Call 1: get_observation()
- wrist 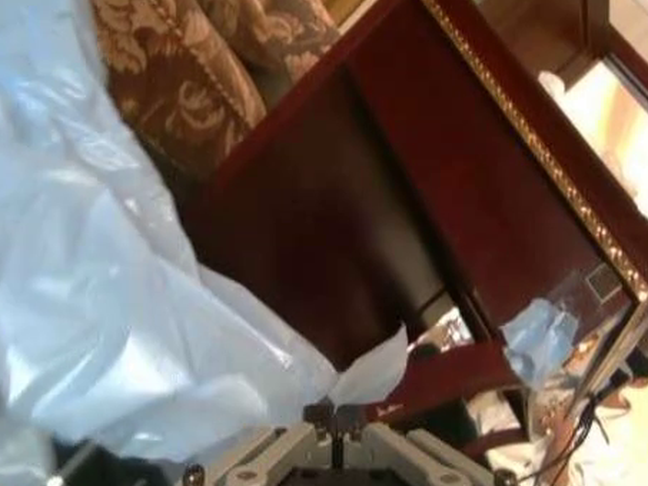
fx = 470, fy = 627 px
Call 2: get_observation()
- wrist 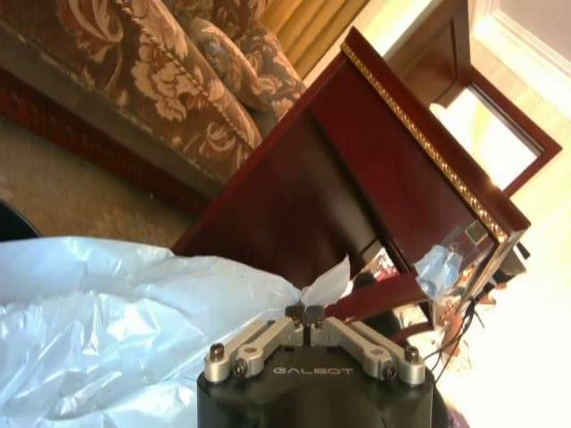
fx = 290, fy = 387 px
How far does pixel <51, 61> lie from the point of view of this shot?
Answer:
62.7 cm
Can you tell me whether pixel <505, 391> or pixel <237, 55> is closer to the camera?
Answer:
pixel <237, 55>
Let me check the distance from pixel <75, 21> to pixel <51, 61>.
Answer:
8.6 cm
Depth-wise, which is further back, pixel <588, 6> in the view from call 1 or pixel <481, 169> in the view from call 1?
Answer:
pixel <588, 6> in the view from call 1
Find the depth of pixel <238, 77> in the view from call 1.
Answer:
110.3 cm
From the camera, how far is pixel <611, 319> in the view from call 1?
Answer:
50.4 cm
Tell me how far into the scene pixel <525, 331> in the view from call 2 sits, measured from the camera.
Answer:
226.4 cm
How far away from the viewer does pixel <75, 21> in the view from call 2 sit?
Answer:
61.7 cm
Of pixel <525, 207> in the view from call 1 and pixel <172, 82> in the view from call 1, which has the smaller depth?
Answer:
pixel <525, 207> in the view from call 1
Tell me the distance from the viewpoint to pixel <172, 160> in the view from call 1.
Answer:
102.0 cm
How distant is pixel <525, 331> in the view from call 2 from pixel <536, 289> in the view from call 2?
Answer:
26.7 cm
